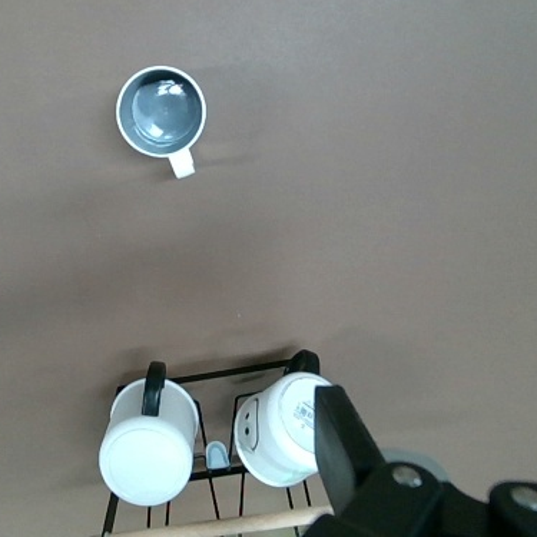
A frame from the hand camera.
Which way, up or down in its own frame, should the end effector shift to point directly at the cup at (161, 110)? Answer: Up.
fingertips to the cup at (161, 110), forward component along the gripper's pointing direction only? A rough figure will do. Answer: Approx. 17 in.
